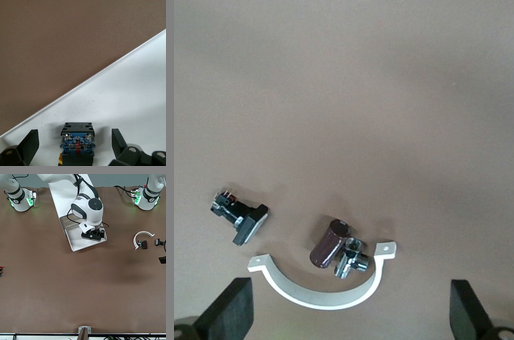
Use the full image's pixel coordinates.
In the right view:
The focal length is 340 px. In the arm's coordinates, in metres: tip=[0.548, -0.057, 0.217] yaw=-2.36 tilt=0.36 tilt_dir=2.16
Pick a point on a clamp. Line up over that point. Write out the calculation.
Clamp: at (321, 296)
Spot straight below the gripper: (376, 139)
Offset right in the picture ≈ -0.083 m
Offset up in the picture ≈ -0.238 m
Picture right, in the arm's axes = (cos(yaw), sin(yaw)) = (cos(-2.36), sin(-2.36)) = (-0.710, -0.704)
Picture up, in the arm's axes = (-sin(yaw), cos(yaw)) = (0.704, -0.710)
Move = offset right · picture right + offset up · picture up = -0.083 · (-0.710, -0.704) + (-0.238) · (0.704, -0.710) = (-0.109, 0.227) m
Goal = tip + move = (0.548, -0.057) + (-0.109, 0.227) = (0.439, 0.170) m
Distance to move = √((-0.109)² + 0.227²) = 0.252 m
Already lined up (within 0.02 m)? 0.252 ≥ 0.02, so no
